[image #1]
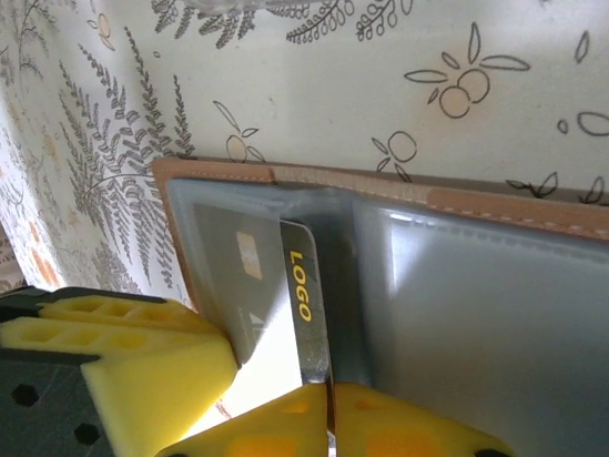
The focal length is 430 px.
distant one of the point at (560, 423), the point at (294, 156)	the point at (294, 156)
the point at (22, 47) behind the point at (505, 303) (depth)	15.3 cm
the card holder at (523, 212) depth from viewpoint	6.0 cm
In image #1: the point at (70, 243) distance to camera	29.7 cm
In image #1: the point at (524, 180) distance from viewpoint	6.3 cm
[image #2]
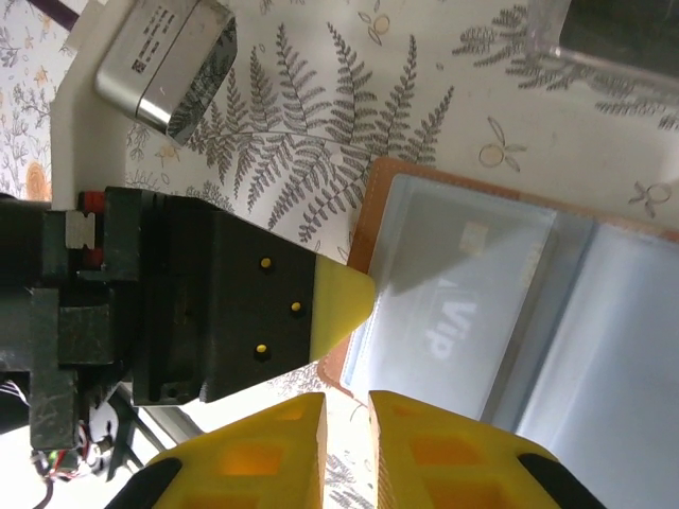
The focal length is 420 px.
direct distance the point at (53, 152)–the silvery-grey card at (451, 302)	13.2 cm
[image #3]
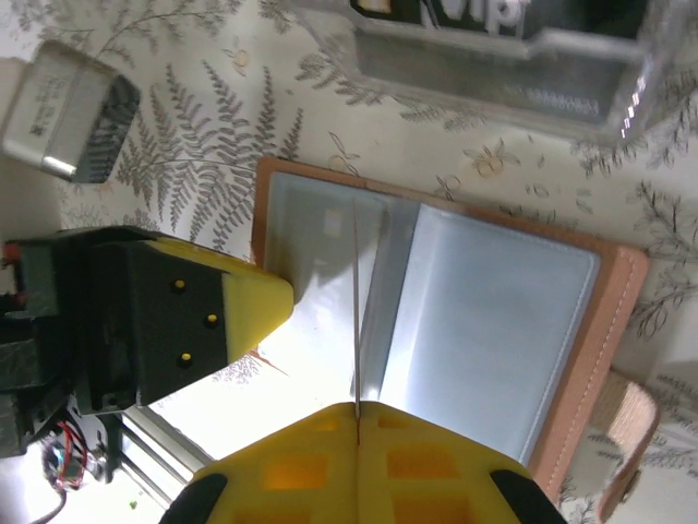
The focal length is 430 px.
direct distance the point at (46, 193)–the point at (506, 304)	18.0 cm
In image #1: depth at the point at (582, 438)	6.4 cm
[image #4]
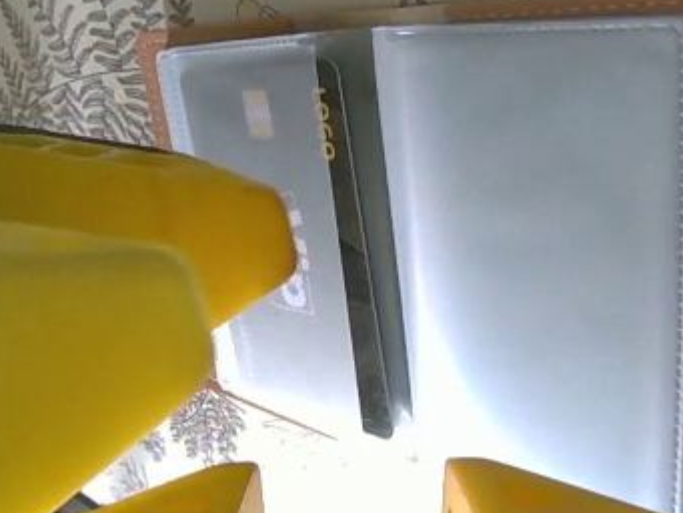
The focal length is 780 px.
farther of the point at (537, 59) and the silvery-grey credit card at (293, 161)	the silvery-grey credit card at (293, 161)
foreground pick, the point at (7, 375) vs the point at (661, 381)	the point at (7, 375)
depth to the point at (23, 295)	7.3 cm
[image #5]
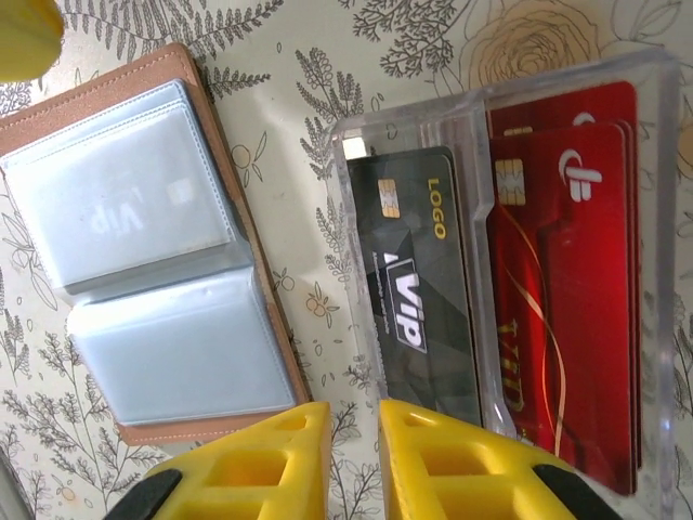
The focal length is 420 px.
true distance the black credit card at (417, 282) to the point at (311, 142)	6.7 cm
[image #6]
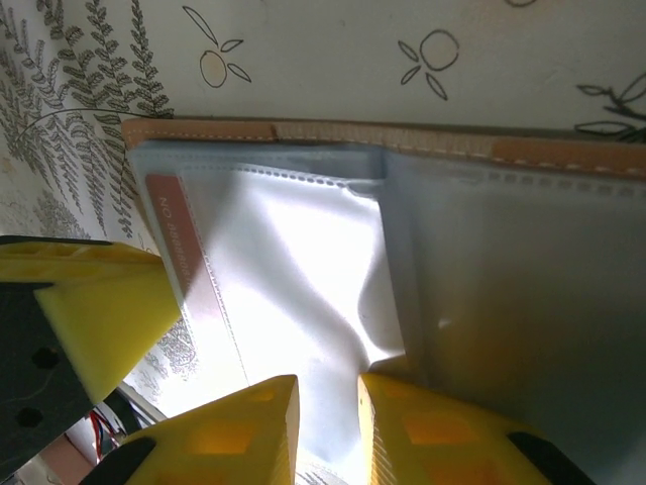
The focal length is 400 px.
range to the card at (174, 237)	11.1 cm
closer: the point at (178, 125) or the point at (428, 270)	the point at (428, 270)
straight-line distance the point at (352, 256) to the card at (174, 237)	5.7 cm
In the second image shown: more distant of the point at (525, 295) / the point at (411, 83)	the point at (411, 83)
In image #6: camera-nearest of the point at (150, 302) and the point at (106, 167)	the point at (150, 302)
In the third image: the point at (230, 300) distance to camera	15.9 cm
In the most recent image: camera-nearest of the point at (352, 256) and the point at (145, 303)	the point at (352, 256)
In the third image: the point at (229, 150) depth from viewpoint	21.7 cm
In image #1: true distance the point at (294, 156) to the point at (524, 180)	5.1 cm
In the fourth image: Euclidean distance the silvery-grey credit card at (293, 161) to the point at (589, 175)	6.8 cm
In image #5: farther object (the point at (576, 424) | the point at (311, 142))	the point at (311, 142)
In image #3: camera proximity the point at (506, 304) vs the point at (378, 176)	the point at (506, 304)
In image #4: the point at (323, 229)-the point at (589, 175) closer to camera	the point at (589, 175)
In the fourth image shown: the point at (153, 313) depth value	8.2 cm
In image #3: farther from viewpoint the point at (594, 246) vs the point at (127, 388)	the point at (127, 388)
